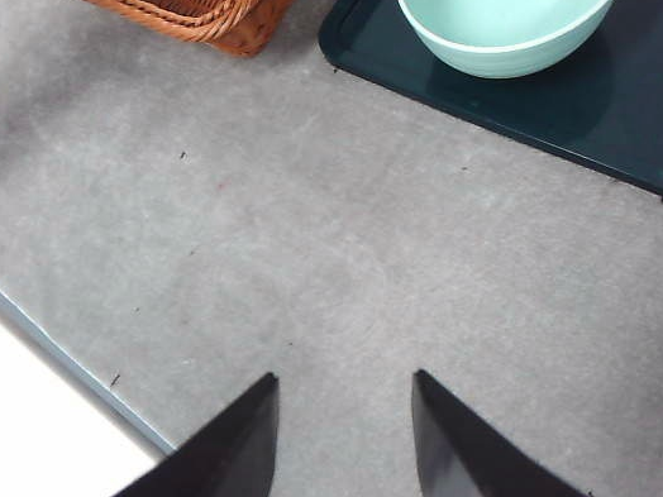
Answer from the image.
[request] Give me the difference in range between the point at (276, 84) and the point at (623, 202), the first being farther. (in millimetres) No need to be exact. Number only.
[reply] 106
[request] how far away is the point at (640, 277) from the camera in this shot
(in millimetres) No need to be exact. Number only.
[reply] 281
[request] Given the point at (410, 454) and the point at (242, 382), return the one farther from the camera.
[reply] point at (242, 382)
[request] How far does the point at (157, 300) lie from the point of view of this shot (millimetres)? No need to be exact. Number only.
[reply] 370
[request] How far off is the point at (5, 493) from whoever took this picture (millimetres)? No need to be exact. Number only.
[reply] 357
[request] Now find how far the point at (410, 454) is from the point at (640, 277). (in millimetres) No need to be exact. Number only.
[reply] 145
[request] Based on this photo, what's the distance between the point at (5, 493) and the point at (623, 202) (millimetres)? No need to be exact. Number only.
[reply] 400
